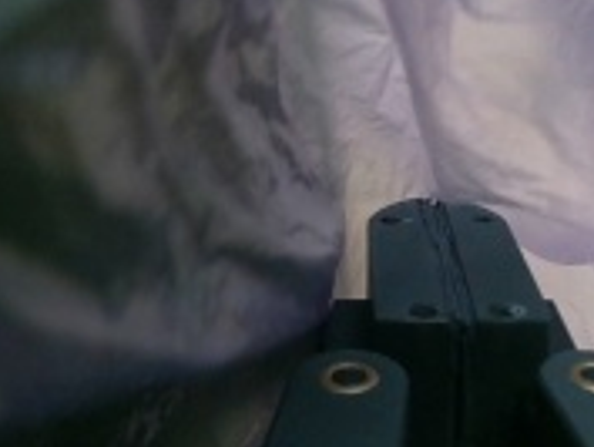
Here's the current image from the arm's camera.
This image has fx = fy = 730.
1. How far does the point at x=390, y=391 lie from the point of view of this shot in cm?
Roughly 6.8 cm
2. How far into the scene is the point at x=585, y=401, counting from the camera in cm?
Roughly 6.5 cm
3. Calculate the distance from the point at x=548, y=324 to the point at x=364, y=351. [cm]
Roughly 2.0 cm
